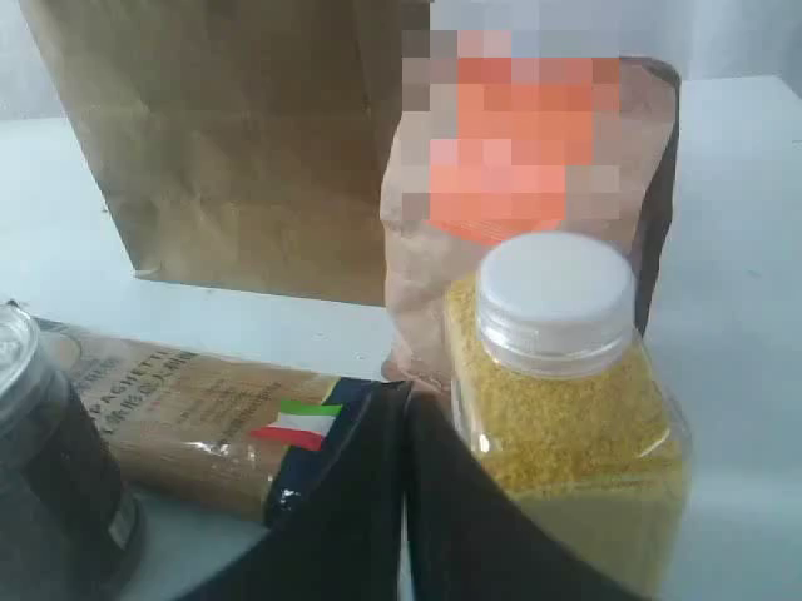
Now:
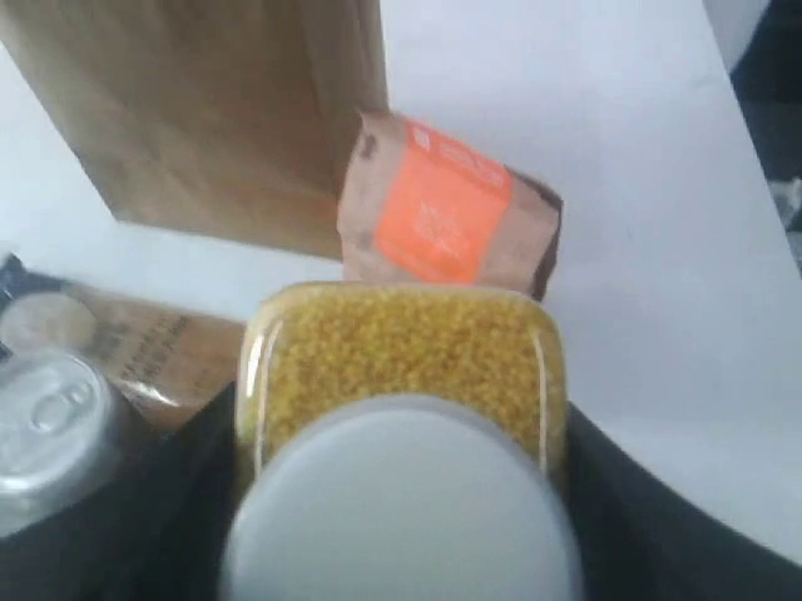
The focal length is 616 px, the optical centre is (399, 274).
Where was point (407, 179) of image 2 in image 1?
[465, 122]
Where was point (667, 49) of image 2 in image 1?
[755, 119]
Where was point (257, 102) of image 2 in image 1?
[294, 83]
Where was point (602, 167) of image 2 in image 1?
[701, 216]
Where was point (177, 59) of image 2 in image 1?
[210, 34]
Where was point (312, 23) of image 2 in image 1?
out of view
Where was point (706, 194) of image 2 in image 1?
out of view
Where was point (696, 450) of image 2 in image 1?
out of view
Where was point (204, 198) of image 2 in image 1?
[234, 234]
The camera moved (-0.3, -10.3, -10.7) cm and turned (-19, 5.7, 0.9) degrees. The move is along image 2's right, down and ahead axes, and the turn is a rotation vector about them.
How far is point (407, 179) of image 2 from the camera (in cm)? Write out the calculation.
In image 1: (465, 122)
Lens distortion: small
Corrected for the turn = (465, 122) rotated by (19, -5.7, -0.9) degrees = (404, -123)
Parallax in y = -123 - 179 = -302 px
Pixels from centre = -123 - 274 = -397 px
Depth = (focal length · move down - pixels from centre · move ahead) / parallax = (616 · (-10.3) - (-397) · (-10.7)) / (-302) = (-6344.8 - 4247.9) / (-302) = -10592.7 / (-302) = 35.1 cm
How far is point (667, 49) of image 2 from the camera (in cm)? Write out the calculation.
In image 1: (755, 119)
Lens distortion: small
Corrected for the turn = (755, 119) rotated by (19, -5.7, -0.9) degrees = (719, -117)
Parallax in y = -117 - 49 = -166 px
Pixels from centre = -117 - 274 = -391 px
Depth = (focal length · move down - pixels from centre · move ahead) / parallax = (616 · (-10.3) - (-391) · (-10.7)) / (-166) = (-6344.8 - 4183.7) / (-166) = -10528.5 / (-166) = 63.4 cm
